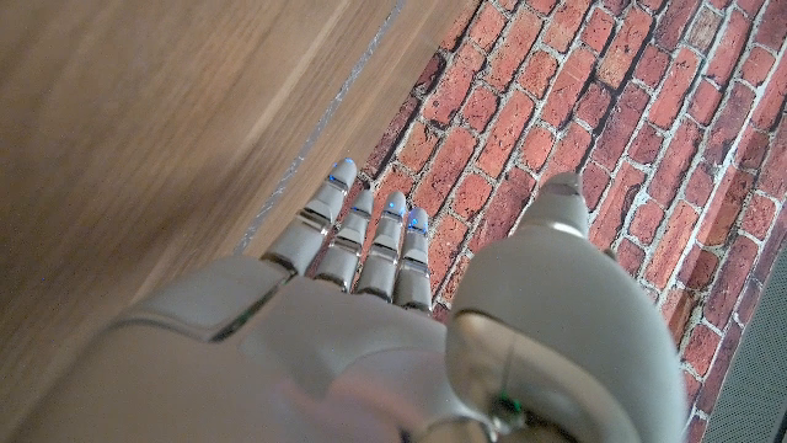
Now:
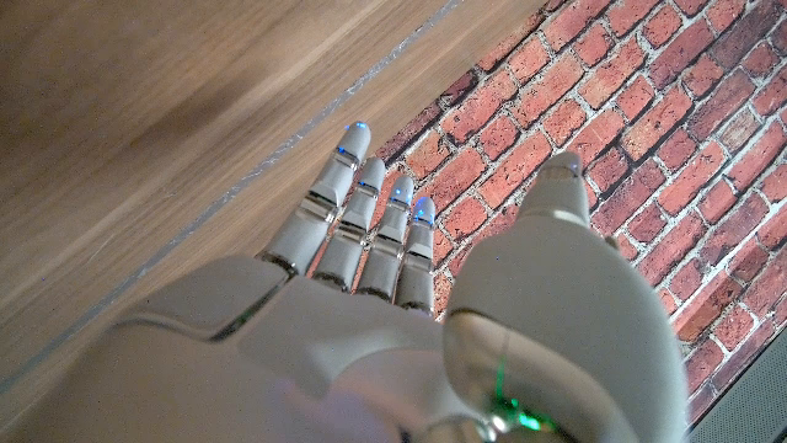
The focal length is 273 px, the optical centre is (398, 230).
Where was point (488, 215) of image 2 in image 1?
[493, 186]
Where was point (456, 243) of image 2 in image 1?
[470, 222]
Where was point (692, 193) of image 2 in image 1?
[679, 102]
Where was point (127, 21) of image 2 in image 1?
[132, 60]
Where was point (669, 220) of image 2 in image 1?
[665, 134]
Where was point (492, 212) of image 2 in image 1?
[495, 181]
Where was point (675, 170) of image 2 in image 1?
[656, 85]
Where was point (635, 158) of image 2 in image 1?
[615, 86]
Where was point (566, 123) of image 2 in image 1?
[540, 75]
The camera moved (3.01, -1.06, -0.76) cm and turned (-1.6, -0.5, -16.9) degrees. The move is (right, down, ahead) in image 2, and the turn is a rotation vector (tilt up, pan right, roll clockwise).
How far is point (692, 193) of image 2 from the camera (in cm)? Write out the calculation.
In image 1: (679, 102)
Lens distortion: small, but non-square pixels can throw off triangulation
Estimated depth ≈ 58.5 cm
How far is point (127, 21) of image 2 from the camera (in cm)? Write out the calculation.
In image 1: (132, 60)
Lens distortion: small, but non-square pixels can throw off triangulation
Estimated depth ≈ 10.5 cm
